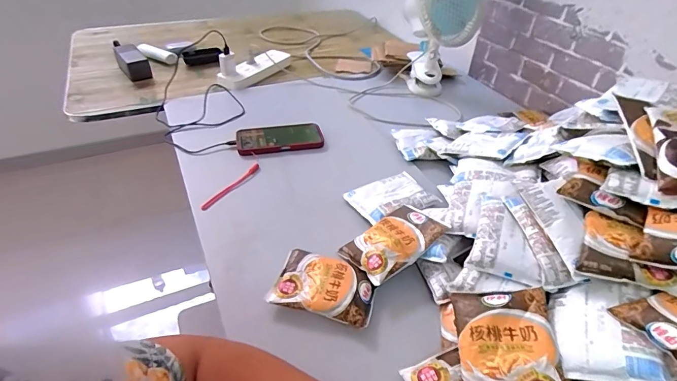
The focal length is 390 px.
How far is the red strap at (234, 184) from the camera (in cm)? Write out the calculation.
Edges: (201, 210), (259, 164)
True size parallel to the image plane: about 12.4 cm
Apparent size = sqrt((259 - 201)^2 + (210 - 164)^2) = 74 px
Depth = focal length * true size / apparent size = 390 * 12.4 / 74 = 65.4 cm
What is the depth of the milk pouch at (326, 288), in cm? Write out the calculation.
Edges: (273, 286), (371, 313)
True size parallel to the image plane: about 12.9 cm
Apparent size = sqrt((371 - 273)^2 + (313 - 286)^2) = 102 px
Depth = focal length * true size / apparent size = 390 * 12.9 / 102 = 49.3 cm
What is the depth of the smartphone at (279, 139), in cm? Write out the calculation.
Edges: (235, 142), (322, 134)
True size parallel to the image plane: about 17.4 cm
Apparent size = sqrt((322 - 235)^2 + (142 - 134)^2) = 87 px
Depth = focal length * true size / apparent size = 390 * 17.4 / 87 = 78.0 cm
